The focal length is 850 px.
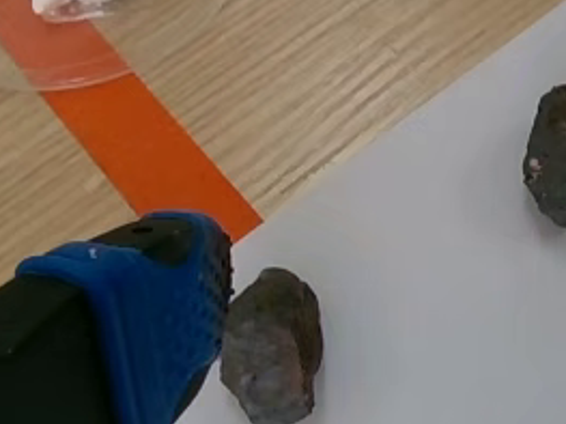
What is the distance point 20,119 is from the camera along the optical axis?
0.679 ft

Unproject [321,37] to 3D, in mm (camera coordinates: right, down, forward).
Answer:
(10, -42, 206)

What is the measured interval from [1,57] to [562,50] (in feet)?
0.44

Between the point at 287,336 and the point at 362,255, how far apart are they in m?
0.03

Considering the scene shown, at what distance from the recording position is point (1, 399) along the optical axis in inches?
3.16

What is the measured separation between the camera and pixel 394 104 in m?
0.20

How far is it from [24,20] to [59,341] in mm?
149

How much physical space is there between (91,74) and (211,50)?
2.8cm

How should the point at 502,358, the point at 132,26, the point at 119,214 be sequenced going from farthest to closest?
the point at 132,26 > the point at 119,214 > the point at 502,358

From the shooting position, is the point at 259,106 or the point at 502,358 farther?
the point at 259,106

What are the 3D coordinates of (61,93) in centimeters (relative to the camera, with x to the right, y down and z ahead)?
(-5.0, -2.7, 20.8)

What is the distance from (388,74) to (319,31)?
21 mm

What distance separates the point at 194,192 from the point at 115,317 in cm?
9.8

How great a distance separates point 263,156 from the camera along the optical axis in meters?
0.19

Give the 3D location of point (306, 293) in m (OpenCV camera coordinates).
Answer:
(0.005, 0.016, 0.165)

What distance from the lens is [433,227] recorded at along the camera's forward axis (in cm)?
17.9

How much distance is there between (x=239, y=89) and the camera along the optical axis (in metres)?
0.20

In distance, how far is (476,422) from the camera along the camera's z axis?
160 millimetres

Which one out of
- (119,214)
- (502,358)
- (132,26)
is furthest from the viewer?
(132,26)

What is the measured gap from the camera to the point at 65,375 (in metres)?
0.09

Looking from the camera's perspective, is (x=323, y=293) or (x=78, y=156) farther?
(x=78, y=156)

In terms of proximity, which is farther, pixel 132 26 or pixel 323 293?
pixel 132 26

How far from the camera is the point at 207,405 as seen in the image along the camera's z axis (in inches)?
6.66
